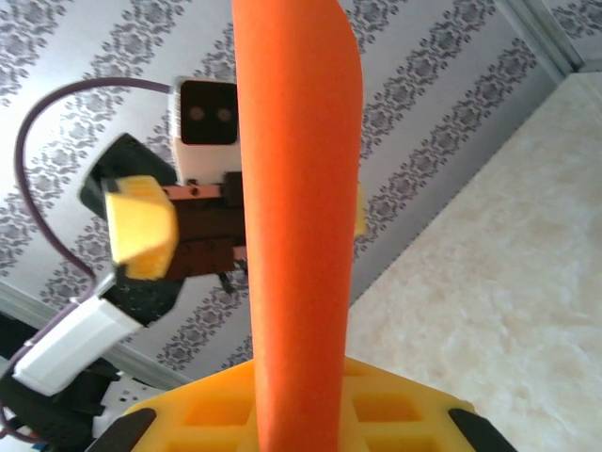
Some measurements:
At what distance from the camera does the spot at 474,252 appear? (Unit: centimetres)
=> 58.0cm
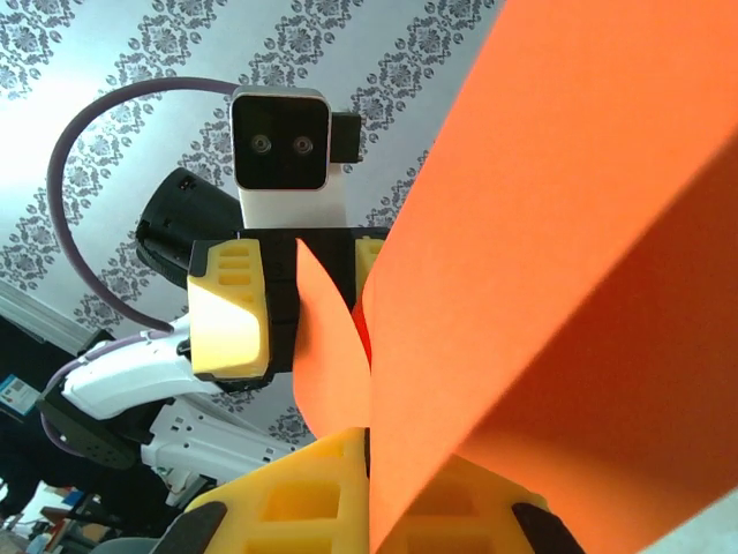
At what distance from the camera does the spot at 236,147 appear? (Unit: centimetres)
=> 20.0cm
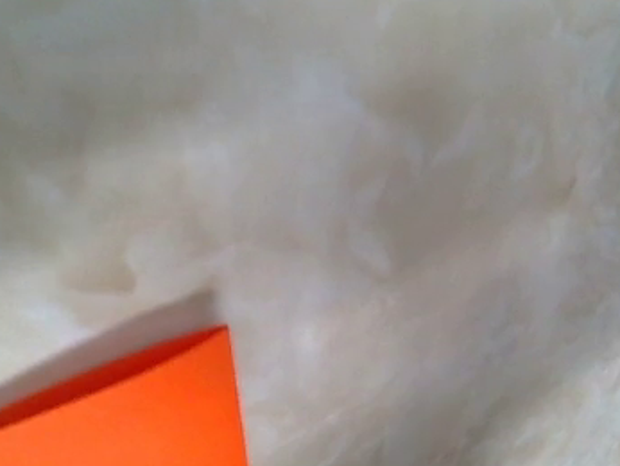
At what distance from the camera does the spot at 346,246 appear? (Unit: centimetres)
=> 16.4cm
